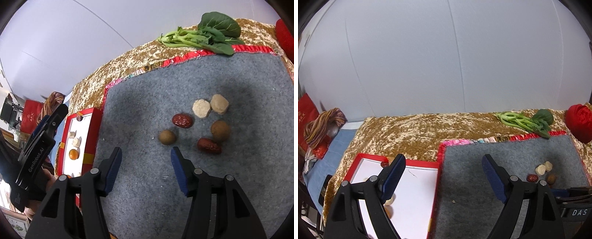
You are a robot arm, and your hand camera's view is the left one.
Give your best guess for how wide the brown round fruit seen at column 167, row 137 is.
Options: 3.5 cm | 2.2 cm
2.2 cm
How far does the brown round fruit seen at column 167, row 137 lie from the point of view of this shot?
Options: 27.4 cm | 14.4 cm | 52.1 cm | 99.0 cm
14.4 cm
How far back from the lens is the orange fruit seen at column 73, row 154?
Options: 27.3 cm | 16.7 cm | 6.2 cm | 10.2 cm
27.3 cm
